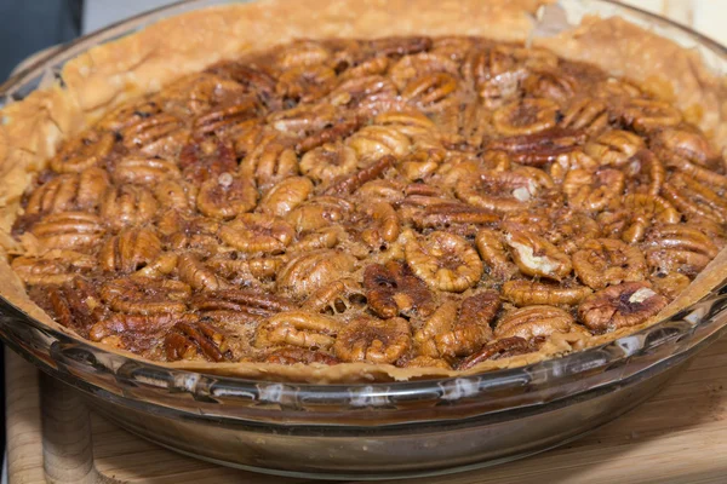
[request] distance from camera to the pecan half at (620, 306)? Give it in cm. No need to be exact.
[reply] 42 centimeters
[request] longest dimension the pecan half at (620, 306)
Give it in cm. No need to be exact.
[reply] 3 centimeters
